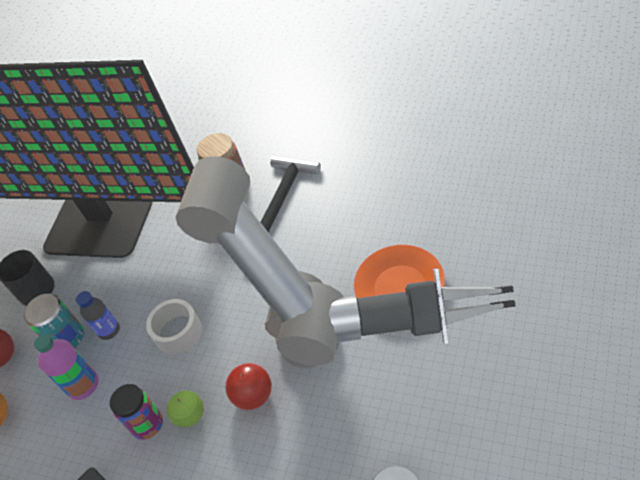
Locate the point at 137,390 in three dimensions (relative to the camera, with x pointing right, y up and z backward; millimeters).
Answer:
(-310, -256, -1326)

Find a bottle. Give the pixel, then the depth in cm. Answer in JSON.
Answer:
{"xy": [66, 367], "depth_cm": 138.3}

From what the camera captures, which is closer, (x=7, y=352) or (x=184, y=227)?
(x=184, y=227)

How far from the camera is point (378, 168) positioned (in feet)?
5.470

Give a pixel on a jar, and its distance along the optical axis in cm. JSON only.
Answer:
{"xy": [136, 411], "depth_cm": 131.3}

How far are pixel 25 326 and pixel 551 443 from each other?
1.043 m

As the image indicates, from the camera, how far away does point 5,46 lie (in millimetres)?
2240

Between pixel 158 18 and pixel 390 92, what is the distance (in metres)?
0.766

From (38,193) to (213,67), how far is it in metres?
0.576

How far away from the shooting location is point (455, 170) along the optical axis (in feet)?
5.318

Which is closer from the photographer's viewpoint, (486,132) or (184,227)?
(184,227)

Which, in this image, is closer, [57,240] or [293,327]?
[293,327]

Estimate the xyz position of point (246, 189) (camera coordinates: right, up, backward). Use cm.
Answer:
(-10.8, 7.4, -115.0)

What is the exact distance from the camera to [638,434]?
1219 mm

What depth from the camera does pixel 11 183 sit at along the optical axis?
165.1 centimetres

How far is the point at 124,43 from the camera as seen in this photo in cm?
213.2

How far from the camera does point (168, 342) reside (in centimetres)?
144.7

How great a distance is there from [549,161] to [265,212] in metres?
0.590

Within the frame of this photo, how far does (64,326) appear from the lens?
1486 mm
